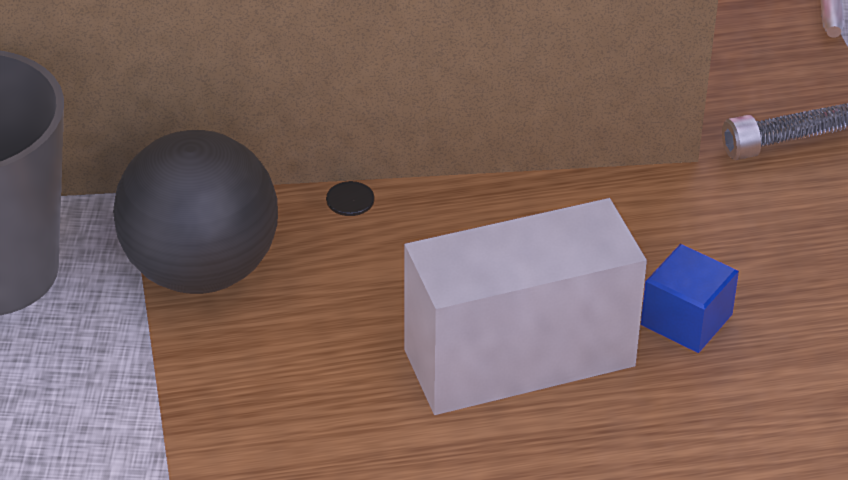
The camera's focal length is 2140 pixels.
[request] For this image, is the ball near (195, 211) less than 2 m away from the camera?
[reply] Yes.
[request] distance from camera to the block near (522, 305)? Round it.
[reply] Approx. 0.81 m.
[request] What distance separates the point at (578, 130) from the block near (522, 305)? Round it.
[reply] Approx. 0.14 m.
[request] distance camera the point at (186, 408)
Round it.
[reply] Approx. 0.84 m.
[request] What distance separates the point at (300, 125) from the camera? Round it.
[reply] Approx. 0.91 m.
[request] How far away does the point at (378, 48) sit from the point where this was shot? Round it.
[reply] Approx. 0.89 m.
